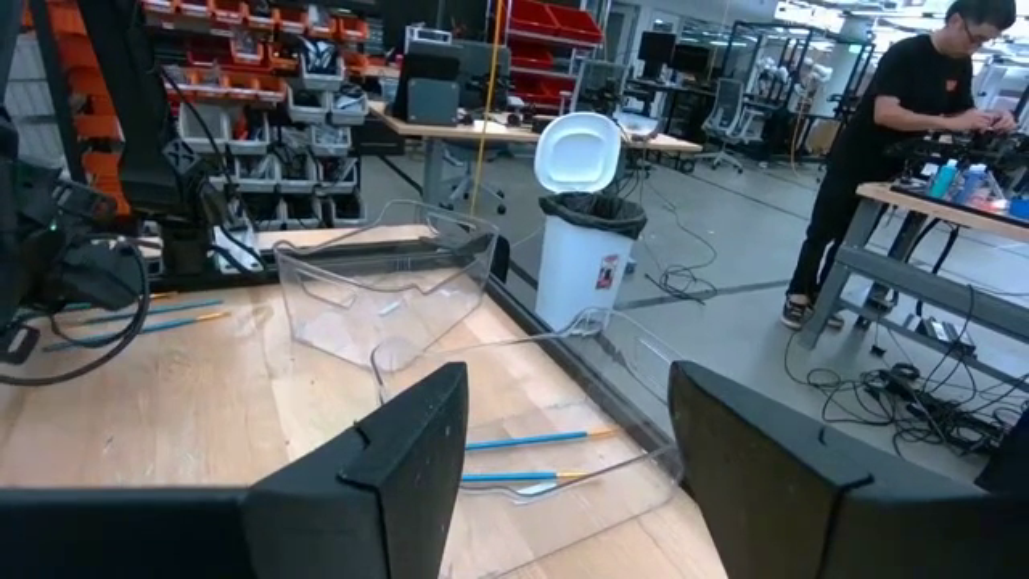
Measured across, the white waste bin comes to 37 cm.
